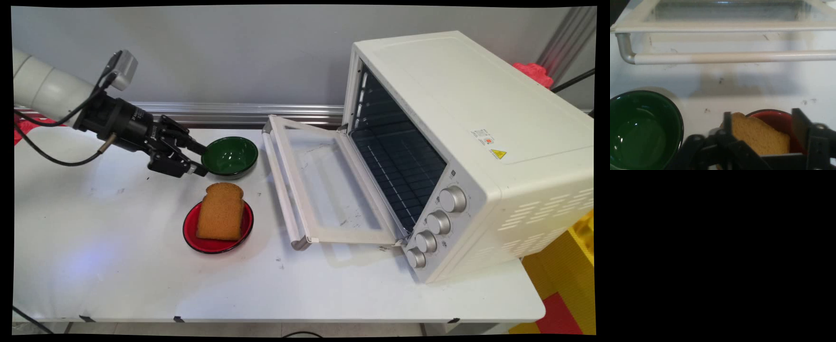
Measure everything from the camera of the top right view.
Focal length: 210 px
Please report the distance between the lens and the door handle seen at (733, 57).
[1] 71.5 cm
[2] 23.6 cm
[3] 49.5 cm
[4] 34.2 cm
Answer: 4
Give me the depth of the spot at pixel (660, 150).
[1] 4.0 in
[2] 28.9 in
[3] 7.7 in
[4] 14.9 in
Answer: 4
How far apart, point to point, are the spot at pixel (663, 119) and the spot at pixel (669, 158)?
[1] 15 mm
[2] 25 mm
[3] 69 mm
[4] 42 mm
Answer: 3
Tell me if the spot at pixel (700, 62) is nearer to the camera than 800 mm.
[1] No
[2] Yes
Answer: 2
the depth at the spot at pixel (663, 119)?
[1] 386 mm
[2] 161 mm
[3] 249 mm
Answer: 1
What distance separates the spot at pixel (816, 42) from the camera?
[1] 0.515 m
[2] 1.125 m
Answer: 1
